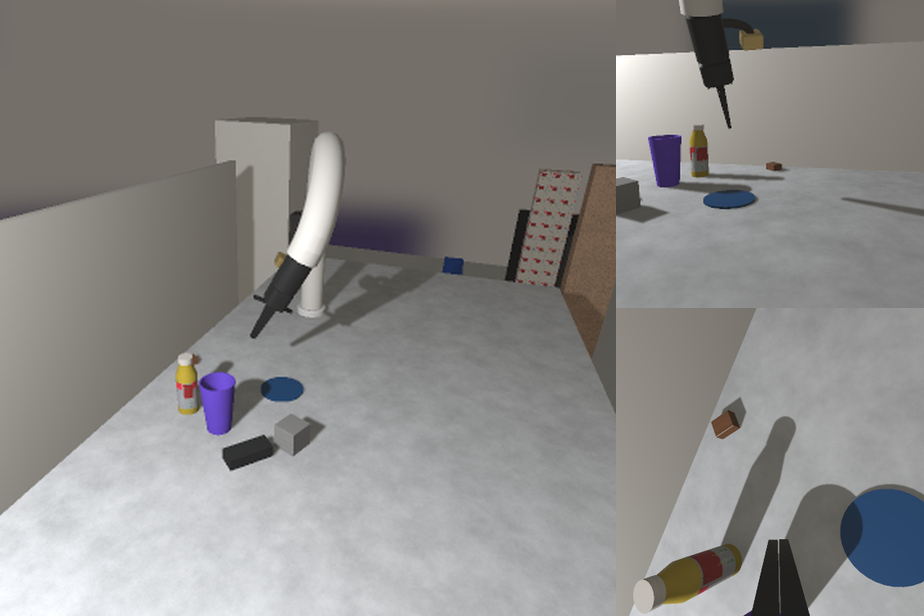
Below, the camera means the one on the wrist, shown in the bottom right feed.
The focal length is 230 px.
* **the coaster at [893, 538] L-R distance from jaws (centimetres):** 12.3 to the right
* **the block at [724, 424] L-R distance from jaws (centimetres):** 7.7 to the left
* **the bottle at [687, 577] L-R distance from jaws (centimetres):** 9.5 to the left
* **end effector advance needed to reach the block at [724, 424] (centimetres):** 19.4
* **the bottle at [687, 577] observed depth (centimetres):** 24.6
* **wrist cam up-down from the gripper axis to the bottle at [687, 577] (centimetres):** 7.3 down
